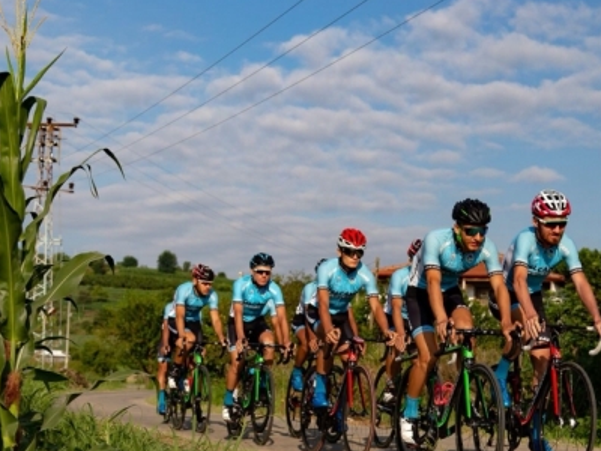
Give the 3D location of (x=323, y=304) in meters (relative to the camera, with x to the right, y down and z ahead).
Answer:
(0.25, 0.85, 11.10)

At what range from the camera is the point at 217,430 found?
15115 mm

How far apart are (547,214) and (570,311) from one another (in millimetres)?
6025

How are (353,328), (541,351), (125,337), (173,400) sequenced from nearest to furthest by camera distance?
(541,351) → (353,328) → (173,400) → (125,337)

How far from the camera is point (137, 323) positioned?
1483 inches

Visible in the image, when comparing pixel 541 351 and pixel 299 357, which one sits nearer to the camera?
pixel 541 351

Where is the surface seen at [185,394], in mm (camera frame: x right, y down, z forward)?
(-1658, 2444, 14924)

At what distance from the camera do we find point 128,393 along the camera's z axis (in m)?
29.8

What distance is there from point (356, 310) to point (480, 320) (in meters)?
4.26

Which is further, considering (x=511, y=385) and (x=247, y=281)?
(x=247, y=281)

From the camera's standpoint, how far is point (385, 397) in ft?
32.7

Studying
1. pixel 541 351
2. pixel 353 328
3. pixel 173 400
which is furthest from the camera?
pixel 173 400

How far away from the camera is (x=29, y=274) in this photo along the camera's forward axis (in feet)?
19.6

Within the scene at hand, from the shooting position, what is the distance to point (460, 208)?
8554 millimetres

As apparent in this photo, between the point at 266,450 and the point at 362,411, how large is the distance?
1.20 metres

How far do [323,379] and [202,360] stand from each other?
3.65 m

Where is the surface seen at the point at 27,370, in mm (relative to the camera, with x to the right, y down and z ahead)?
(-1603, 854, 6129)

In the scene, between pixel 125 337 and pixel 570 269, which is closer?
pixel 570 269

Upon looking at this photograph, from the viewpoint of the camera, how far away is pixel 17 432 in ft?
20.2

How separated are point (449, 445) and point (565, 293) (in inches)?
182

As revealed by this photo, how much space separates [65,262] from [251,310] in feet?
24.4

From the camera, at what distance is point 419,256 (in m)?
8.92

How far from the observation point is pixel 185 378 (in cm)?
1523
